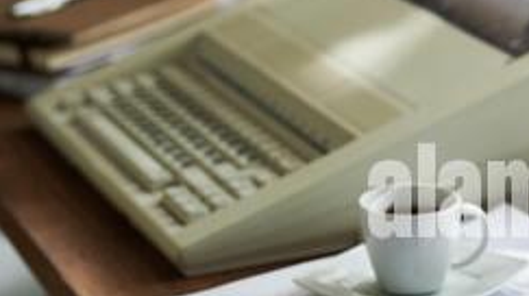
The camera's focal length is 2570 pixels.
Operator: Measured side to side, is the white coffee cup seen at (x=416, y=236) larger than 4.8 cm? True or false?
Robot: true
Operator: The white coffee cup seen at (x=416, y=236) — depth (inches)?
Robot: 58.1 in
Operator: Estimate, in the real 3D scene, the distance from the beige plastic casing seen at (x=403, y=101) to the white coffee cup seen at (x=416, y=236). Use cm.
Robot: 18.7 cm
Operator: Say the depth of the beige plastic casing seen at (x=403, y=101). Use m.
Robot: 1.642 m
